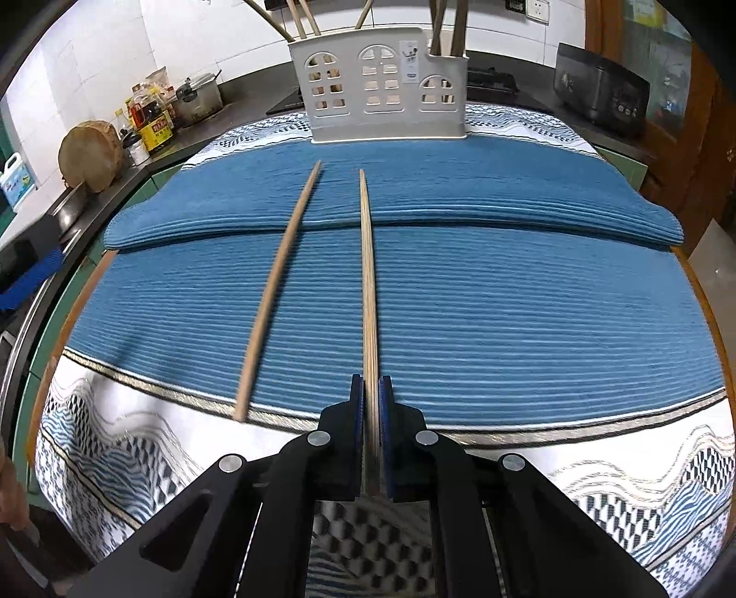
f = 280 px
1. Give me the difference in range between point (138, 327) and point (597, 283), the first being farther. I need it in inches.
1.2
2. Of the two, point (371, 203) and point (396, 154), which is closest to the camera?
point (371, 203)
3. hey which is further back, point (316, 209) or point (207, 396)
point (316, 209)
